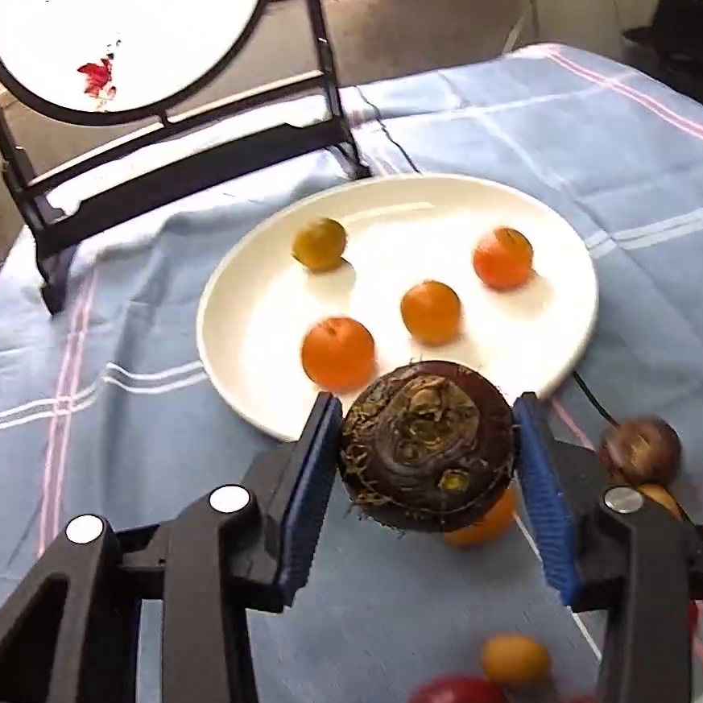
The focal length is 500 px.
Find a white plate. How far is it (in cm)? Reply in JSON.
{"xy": [411, 229], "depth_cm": 39.2}
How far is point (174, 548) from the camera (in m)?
0.063
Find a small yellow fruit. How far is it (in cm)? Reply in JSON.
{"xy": [514, 661], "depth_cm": 14.5}
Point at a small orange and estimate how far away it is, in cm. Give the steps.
Location: (340, 359)
Endpoints: (300, 358), (375, 351)
Apparent size = √((375 - 300)² + (358 - 351)²) = 75 px
Real size ≈ 4.1 cm
Depth = focal length · real size / apparent size = 500 · 4.1 / 75 = 27.3 cm
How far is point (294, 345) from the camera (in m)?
0.309
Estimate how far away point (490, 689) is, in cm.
13.6
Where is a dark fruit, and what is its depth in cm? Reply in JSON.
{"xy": [429, 450], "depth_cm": 10.0}
